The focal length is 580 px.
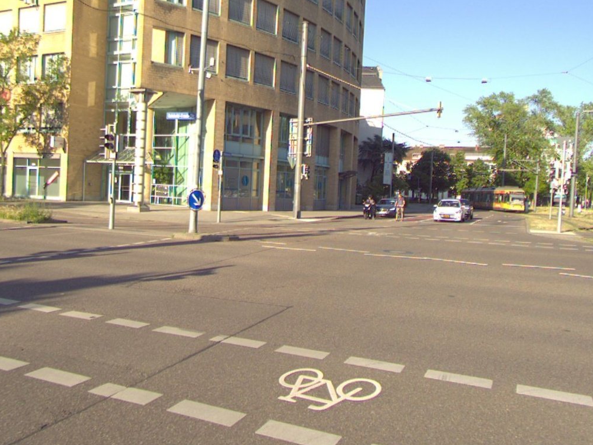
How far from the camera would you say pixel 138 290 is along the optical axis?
26.9ft

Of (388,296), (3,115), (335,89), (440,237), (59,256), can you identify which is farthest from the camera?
(335,89)

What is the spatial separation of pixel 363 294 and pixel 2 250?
7864mm

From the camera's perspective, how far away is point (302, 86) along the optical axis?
35.9 meters

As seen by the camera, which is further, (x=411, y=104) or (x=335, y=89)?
(x=335, y=89)

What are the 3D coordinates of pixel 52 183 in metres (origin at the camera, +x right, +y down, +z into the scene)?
(-17.76, -2.75, 40.44)

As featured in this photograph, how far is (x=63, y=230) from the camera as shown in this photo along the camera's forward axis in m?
16.9

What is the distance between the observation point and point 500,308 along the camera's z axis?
836 centimetres

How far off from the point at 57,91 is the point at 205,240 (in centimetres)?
2926

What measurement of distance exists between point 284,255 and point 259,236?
5.34m

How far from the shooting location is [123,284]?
8.70m

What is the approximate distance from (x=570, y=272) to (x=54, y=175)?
4194 centimetres

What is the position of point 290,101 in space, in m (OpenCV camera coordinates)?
(-0.53, -8.30, 41.91)

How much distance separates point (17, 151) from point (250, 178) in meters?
17.8

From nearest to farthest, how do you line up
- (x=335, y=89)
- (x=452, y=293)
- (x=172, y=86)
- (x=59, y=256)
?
(x=452, y=293) → (x=59, y=256) → (x=172, y=86) → (x=335, y=89)

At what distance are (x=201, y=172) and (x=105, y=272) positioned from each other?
28315 mm

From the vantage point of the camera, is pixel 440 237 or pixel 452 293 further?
pixel 440 237

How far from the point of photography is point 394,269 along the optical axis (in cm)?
1194

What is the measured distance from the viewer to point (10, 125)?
37.2 meters

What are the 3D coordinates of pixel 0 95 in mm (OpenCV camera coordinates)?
(-18501, -7670, 34191)

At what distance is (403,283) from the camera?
10214 mm

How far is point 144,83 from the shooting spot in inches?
1271

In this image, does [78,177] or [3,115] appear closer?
[3,115]
